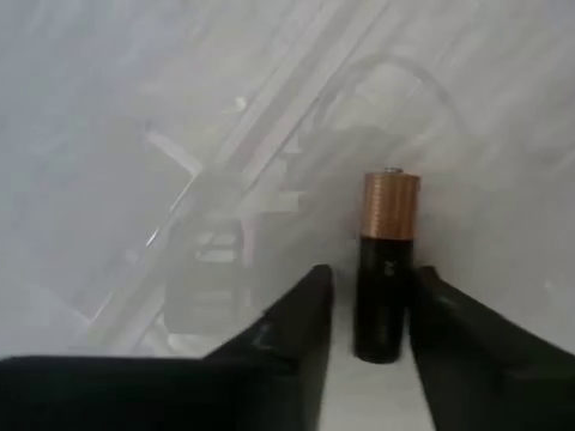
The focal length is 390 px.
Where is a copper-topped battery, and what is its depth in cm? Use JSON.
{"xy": [391, 198], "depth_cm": 8.6}
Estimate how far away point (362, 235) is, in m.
0.091
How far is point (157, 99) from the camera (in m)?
0.096
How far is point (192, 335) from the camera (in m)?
0.103
